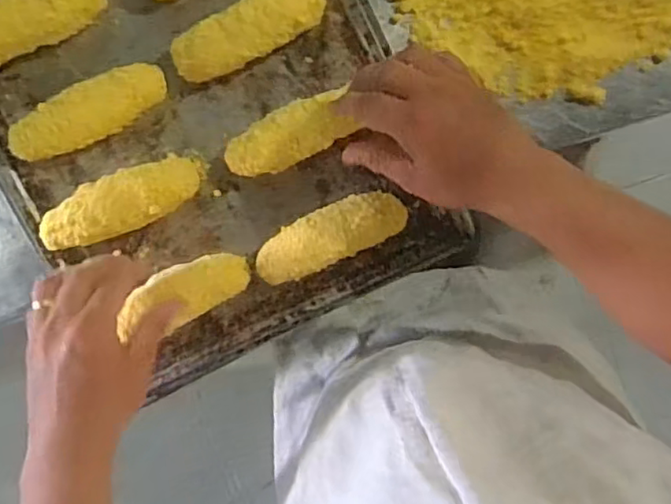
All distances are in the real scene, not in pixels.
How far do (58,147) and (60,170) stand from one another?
0.123 feet

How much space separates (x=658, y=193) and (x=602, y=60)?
3.142ft

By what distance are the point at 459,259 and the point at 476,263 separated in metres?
0.026

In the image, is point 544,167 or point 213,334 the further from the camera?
point 213,334

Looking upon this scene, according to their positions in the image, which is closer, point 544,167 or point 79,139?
point 544,167

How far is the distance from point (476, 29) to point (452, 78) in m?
0.130

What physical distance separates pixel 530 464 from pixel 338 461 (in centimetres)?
14.5

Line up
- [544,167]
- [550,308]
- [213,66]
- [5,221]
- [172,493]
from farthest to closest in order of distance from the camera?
1. [172,493]
2. [550,308]
3. [5,221]
4. [213,66]
5. [544,167]

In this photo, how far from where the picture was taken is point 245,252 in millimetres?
549

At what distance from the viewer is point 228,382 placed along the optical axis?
1.454 meters

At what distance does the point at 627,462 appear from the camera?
29.2 centimetres

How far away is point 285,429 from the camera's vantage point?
22.13 inches

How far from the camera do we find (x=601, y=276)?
431 millimetres

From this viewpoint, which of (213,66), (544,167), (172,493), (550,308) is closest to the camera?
(544,167)

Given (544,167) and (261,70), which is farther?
(261,70)

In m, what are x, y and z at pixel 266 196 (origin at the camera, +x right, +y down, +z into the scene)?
(-0.058, -0.048, 0.542)

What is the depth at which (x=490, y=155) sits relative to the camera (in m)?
0.412

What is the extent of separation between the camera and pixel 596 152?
1345mm

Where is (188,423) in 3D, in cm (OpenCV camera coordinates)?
(-32.6, 38.1, 143.5)

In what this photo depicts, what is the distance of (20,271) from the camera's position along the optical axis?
590 millimetres

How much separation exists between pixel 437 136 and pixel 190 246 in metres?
0.244

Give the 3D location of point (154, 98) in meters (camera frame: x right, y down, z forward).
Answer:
(-0.147, -0.125, 0.524)

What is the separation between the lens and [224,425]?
145.3 centimetres
